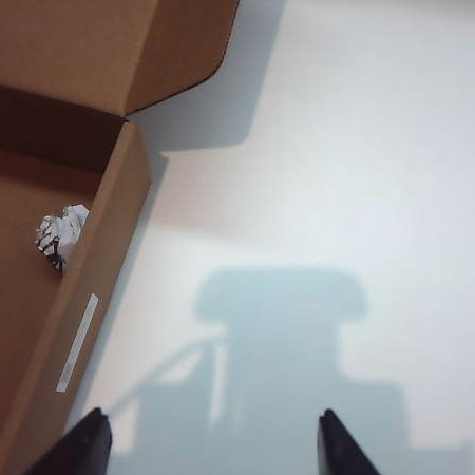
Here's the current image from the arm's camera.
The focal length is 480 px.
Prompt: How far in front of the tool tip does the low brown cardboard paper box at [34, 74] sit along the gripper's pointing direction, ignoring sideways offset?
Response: Around 6 inches to go.

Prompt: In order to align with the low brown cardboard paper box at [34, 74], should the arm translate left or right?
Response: Pretty sure it's left.

